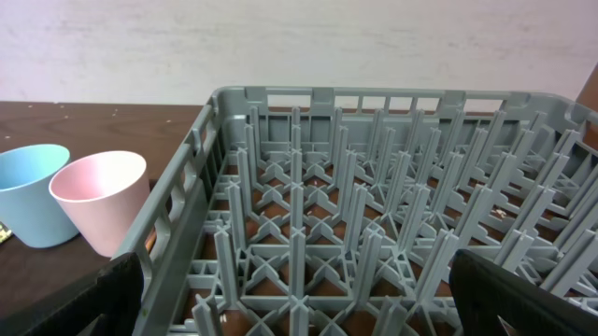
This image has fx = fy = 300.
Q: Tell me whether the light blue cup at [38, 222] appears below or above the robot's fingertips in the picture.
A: above
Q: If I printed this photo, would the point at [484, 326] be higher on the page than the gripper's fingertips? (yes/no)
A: no
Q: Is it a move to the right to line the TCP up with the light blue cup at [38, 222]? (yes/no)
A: no
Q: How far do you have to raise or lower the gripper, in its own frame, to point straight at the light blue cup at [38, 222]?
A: down: 9.1 centimeters
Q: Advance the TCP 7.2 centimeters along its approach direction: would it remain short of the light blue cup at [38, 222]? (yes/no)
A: yes
